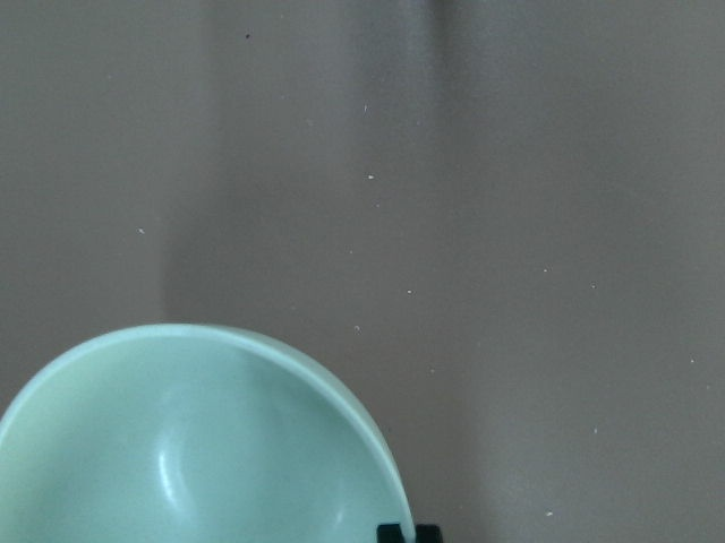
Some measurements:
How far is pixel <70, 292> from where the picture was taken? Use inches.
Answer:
Its depth is about 12.3 in.
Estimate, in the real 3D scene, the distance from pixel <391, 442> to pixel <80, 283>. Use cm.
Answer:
I'd say 20.3 cm.
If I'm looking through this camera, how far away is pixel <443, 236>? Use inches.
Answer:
Roughly 10.9 in.
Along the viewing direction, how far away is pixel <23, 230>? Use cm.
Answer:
Its depth is about 31.6 cm.
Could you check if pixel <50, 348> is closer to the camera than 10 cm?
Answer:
No.
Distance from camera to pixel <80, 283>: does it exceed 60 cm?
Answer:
No.
